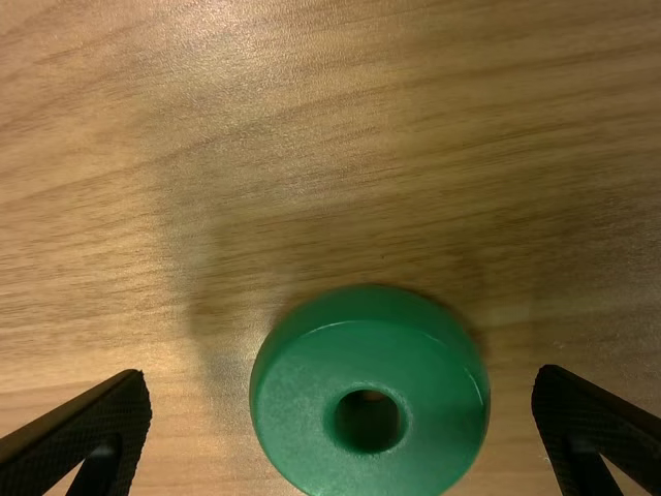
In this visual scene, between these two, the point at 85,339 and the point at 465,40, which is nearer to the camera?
the point at 465,40

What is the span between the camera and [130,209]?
0.102 metres

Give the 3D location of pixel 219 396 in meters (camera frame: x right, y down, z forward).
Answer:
(-0.033, 0.043, 0.116)

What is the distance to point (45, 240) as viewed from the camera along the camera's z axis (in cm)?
10.6

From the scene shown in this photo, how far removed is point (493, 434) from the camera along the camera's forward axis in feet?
0.369

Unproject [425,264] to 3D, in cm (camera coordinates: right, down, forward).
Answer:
(2.2, 0.4, 10.0)

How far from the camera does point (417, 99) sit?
0.292ft

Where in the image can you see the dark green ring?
(370, 399)

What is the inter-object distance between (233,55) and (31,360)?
4.16 inches

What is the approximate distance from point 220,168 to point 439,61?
55 millimetres

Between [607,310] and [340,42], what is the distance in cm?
9.1

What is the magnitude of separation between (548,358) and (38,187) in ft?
0.455

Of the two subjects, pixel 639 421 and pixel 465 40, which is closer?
pixel 639 421

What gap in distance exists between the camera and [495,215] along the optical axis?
9.5 centimetres

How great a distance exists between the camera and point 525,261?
0.321 feet

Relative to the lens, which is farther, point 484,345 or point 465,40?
point 484,345

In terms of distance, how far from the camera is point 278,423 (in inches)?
3.69

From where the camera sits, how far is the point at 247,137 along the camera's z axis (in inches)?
3.71
